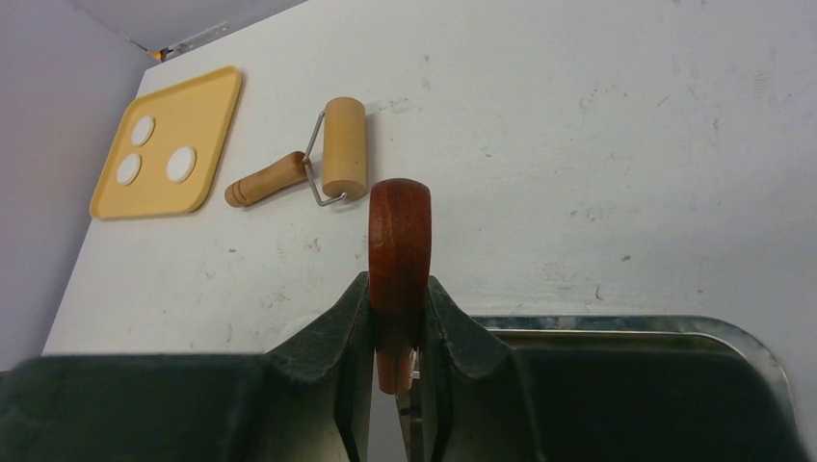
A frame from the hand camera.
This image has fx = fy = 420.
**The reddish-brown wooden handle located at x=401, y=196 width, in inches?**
0.6

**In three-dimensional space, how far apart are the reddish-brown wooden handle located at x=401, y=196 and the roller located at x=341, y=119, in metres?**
0.314

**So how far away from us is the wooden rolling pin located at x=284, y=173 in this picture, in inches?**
16.8

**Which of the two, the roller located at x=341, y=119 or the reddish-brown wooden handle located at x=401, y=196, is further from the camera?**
roller

